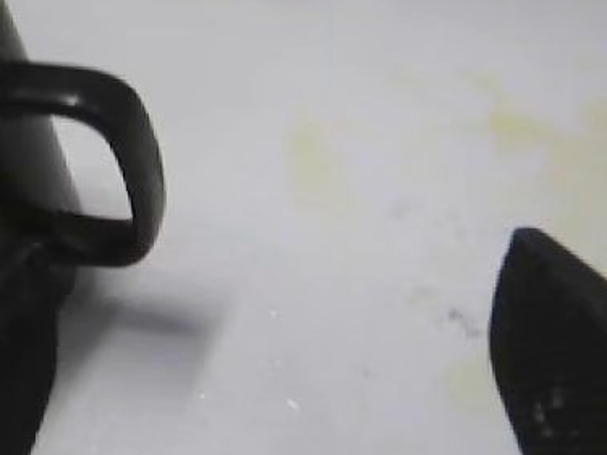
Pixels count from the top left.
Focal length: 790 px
Given 7.1cm, is the spot at pixel (20, 112) nearer the camera than that?
No.
Given 10cm, is the spot at pixel (245, 298) nearer the camera than that?
No.
Given 28cm, is the spot at pixel (149, 337) nearer the camera than that?
Yes.
Given 50cm, is the spot at pixel (91, 384) nearer the camera than that?
Yes.
Given 10cm, is the spot at pixel (476, 381) nearer the camera than that?
No.
Given 9cm, is the spot at pixel (350, 418) nearer the camera than that?
No.
Please estimate how far the spot at pixel (476, 381) lies from the spot at pixel (20, 112).
Roughly 12.5cm.
Quick one: depth of the spot at pixel (34, 368)?
Roughly 11.5cm.
